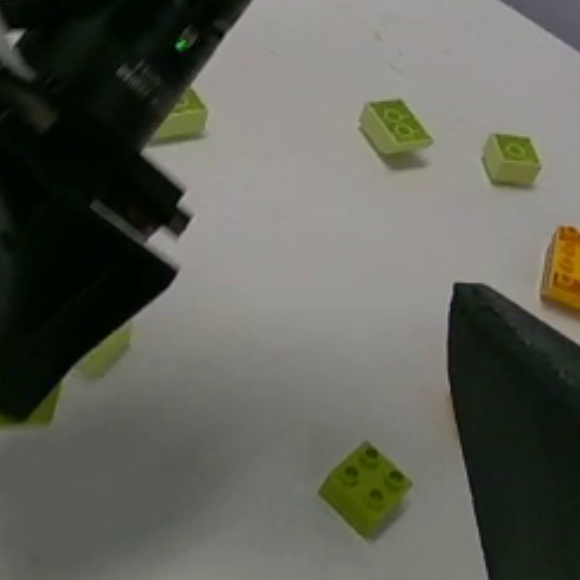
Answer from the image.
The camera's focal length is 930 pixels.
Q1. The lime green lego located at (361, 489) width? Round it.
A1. 4 centimeters

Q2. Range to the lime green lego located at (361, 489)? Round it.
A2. 45 centimeters

